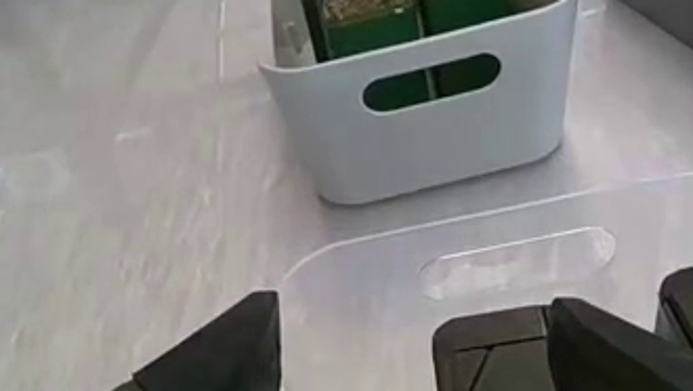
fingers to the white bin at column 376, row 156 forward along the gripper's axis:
20.2 cm
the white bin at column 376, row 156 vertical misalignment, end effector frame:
down 3.3 cm
